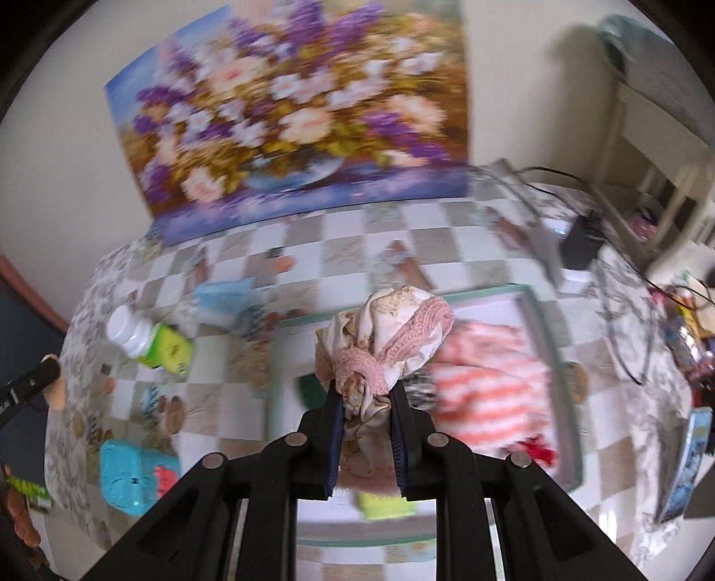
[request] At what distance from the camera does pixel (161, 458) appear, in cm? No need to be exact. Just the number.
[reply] 22
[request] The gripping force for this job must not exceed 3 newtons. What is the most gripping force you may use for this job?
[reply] 3 newtons
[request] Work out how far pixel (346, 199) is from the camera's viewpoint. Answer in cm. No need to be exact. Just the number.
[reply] 42
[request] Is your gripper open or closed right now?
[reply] My gripper is closed on a piece of patterned fabric.
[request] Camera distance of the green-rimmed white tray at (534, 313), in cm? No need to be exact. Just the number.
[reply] 27
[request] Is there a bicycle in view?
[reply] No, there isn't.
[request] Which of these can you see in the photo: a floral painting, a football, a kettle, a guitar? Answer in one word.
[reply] Painting
